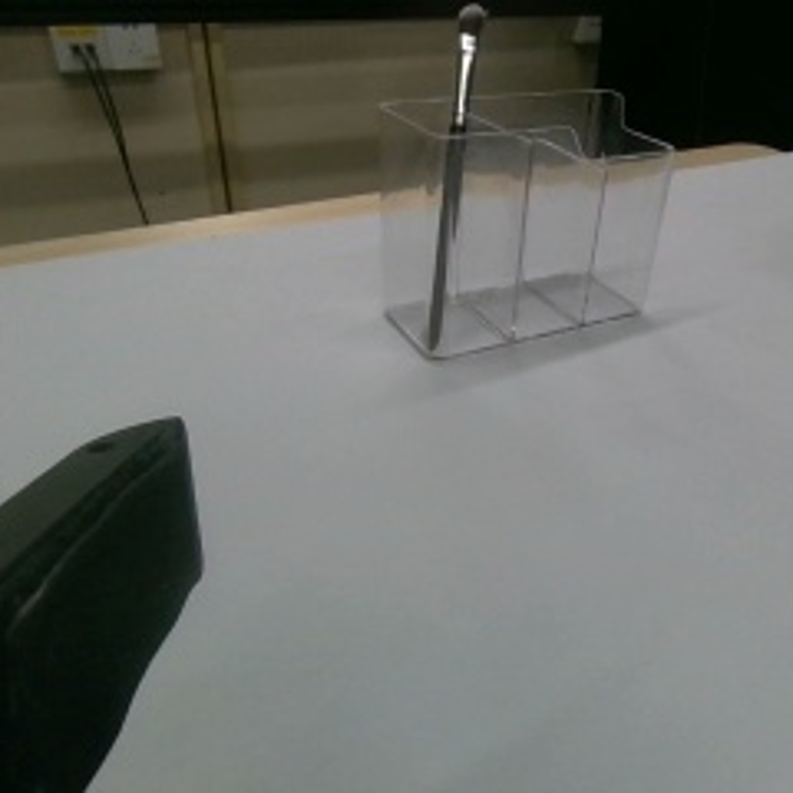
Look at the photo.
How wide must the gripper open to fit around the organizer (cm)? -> 13.0 cm
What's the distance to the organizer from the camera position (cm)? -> 31.8 cm
